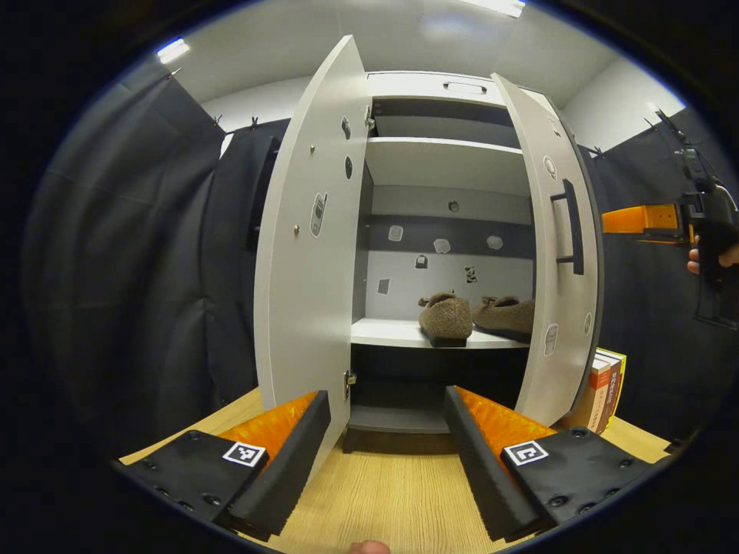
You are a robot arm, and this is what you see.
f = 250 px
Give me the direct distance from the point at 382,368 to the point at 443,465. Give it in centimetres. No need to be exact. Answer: 40
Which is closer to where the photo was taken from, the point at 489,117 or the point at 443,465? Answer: point at 443,465
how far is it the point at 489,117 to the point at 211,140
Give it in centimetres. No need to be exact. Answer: 114
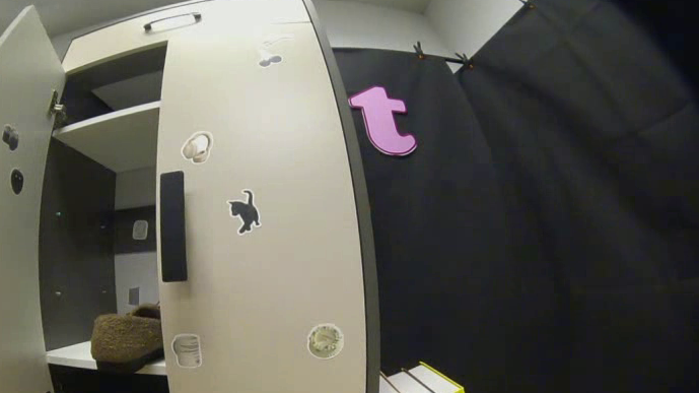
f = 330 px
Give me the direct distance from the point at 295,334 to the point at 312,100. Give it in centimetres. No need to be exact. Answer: 36
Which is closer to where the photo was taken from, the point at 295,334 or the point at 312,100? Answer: point at 295,334
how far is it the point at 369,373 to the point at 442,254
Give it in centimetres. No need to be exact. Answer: 58
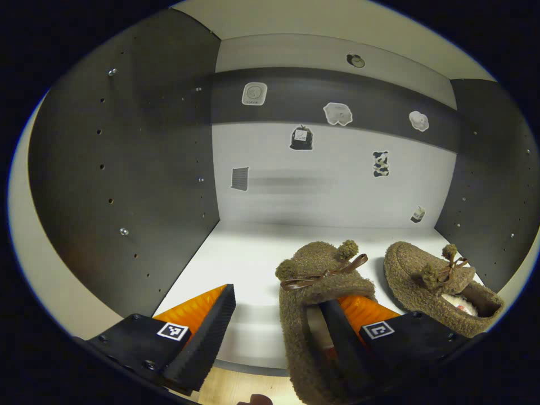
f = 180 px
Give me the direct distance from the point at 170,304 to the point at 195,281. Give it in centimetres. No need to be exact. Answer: 5
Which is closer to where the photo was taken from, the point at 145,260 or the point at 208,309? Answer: point at 208,309
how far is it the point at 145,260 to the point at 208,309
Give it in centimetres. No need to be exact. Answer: 10
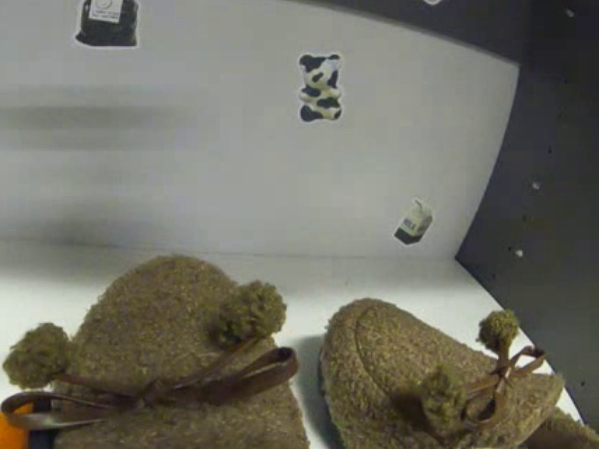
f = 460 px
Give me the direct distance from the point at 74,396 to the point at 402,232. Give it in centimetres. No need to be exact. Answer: 34
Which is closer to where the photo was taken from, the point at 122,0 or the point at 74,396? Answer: point at 74,396
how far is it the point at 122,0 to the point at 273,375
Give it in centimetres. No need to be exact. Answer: 23
